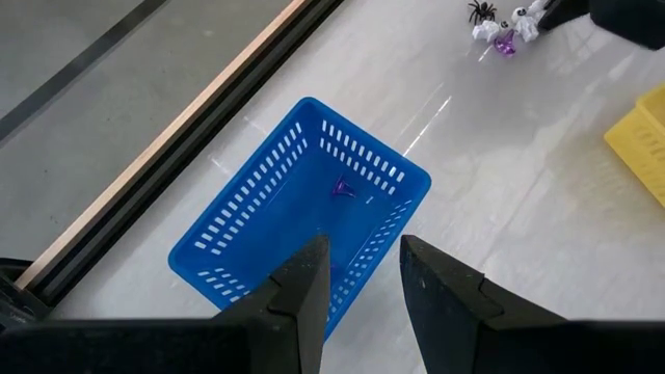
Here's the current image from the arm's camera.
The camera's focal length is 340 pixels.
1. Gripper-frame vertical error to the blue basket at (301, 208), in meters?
0.055 meters down
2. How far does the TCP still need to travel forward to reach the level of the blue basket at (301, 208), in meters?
Roughly 0.164 meters
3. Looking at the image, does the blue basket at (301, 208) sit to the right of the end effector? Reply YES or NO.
NO
